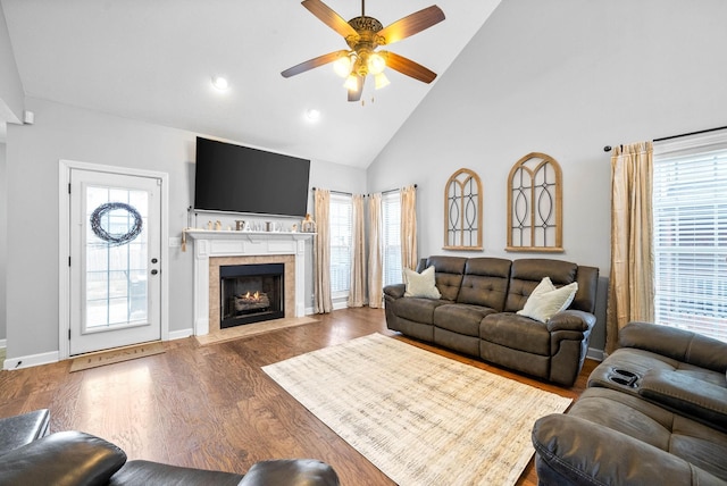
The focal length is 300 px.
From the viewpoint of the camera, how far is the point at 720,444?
1.14 m

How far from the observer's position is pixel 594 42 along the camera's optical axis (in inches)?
121

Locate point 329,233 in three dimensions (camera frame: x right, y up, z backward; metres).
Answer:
(-0.60, 0.17, -5.31)

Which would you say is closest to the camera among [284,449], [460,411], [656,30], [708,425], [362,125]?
[708,425]

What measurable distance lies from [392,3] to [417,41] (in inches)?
25.3

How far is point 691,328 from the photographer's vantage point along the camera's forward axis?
2.62 metres

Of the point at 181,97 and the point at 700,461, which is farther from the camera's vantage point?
the point at 181,97

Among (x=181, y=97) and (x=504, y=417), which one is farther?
(x=181, y=97)

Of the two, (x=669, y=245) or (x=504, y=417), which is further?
(x=669, y=245)

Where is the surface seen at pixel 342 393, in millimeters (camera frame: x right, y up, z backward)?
(-173, -1239, -2430)

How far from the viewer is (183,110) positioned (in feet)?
12.0

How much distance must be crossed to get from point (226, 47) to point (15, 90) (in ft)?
6.47

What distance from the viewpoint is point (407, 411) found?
2.16m

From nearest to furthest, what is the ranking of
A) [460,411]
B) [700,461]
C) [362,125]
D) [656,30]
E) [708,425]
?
1. [700,461]
2. [708,425]
3. [460,411]
4. [656,30]
5. [362,125]

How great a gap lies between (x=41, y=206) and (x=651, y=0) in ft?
20.8

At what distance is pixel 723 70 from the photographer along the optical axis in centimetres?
246

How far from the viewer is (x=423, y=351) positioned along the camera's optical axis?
3324mm

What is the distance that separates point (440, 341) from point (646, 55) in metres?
3.47

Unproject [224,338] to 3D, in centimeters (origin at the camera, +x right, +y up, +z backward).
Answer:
(-180, -124, -381)

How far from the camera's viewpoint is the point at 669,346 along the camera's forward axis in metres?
1.89

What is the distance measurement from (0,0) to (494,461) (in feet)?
16.5

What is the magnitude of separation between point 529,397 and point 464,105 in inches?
148

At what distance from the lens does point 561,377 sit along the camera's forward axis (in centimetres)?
250
